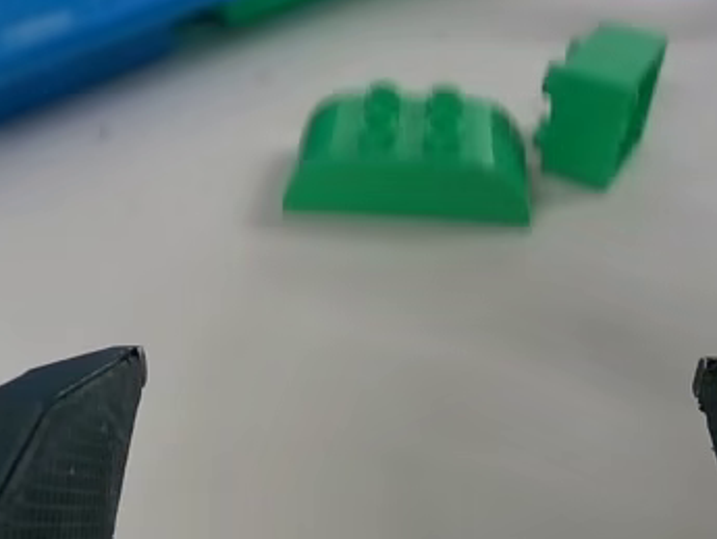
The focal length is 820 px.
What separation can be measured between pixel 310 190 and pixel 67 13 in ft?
0.257

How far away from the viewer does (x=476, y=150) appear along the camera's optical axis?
7.87 inches

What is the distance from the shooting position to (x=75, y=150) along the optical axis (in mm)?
235

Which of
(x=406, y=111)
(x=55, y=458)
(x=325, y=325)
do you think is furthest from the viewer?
(x=406, y=111)

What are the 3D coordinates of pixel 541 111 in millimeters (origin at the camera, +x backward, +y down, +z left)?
(-249, -47, -55)

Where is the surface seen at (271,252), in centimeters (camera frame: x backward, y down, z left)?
(-19.9, -0.4, 2.1)

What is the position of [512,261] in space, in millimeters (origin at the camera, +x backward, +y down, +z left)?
(-195, -2, -36)

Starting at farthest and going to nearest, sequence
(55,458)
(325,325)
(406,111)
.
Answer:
(406,111), (325,325), (55,458)

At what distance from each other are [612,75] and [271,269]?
0.095 metres

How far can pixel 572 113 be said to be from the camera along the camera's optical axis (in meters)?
0.210

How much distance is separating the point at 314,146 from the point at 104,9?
0.068 meters

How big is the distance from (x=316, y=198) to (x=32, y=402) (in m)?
0.138

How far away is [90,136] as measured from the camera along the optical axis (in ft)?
0.789

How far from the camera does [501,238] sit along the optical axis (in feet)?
0.663

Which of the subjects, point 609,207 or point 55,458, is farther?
point 609,207

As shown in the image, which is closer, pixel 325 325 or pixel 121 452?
pixel 121 452

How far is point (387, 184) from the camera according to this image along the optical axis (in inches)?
8.00

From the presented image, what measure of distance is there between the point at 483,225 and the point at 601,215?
3.1 cm

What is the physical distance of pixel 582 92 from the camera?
20.6 centimetres

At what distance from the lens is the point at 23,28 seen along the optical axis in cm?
20.9

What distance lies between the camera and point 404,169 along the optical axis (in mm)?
200

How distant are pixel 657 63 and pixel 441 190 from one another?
6.8 cm

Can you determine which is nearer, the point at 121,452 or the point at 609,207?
the point at 121,452
